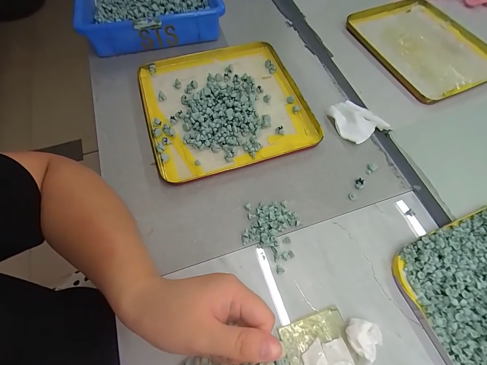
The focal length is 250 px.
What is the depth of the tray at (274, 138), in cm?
40.5
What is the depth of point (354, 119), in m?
0.389
